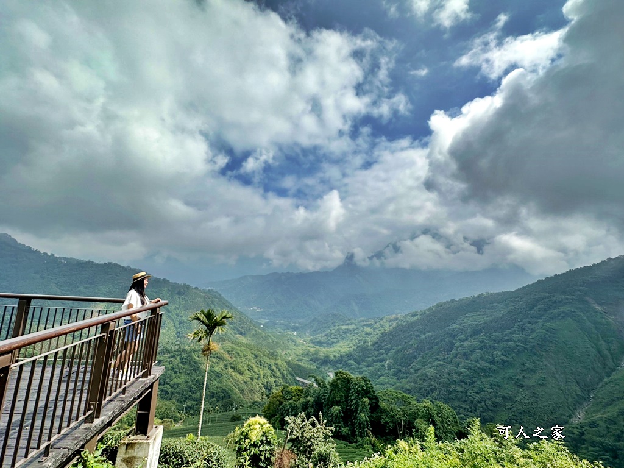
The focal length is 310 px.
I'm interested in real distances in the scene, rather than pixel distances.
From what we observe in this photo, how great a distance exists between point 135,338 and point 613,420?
85064 mm

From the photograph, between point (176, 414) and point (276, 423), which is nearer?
point (276, 423)

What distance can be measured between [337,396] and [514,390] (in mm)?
63018

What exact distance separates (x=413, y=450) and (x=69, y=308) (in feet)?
39.0

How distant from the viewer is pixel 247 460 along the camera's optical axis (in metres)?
16.3

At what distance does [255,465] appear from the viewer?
57.6ft

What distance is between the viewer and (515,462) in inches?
327

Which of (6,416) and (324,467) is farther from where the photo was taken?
(324,467)

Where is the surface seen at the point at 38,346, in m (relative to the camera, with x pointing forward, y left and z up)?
(10.39, 9.28, -3.81)

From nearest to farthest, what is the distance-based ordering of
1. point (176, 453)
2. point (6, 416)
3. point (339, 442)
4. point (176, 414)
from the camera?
1. point (6, 416)
2. point (176, 453)
3. point (339, 442)
4. point (176, 414)

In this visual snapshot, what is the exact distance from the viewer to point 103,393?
3.10m

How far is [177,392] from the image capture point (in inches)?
3056

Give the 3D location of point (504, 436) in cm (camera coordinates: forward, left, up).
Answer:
(982, -618, -647)

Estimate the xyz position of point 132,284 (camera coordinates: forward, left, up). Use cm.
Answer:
(464, 272, -76)

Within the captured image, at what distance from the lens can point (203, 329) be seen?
19.2 metres

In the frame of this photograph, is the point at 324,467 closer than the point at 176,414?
Yes

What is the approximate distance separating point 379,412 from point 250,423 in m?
29.1

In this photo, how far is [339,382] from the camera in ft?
144

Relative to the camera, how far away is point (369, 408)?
4112 centimetres

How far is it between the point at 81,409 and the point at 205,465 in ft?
41.1

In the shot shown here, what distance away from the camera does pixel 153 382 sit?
4.60 m

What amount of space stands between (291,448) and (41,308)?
1717 cm

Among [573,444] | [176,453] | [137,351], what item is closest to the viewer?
[137,351]
